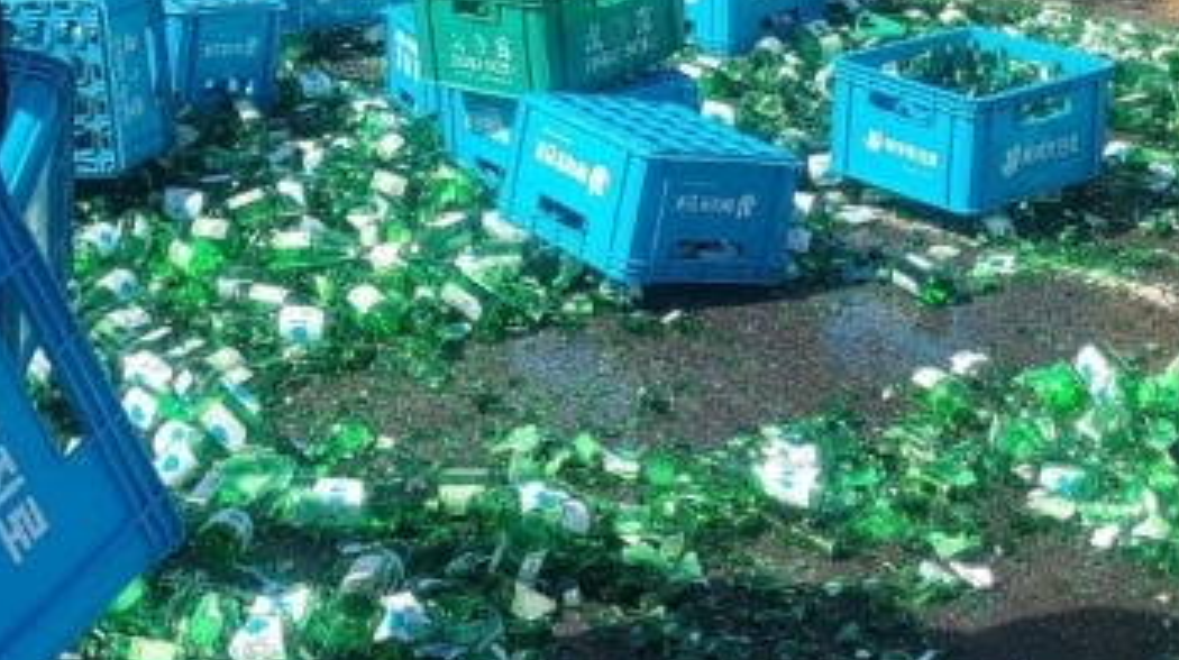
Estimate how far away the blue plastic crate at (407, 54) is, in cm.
711.7
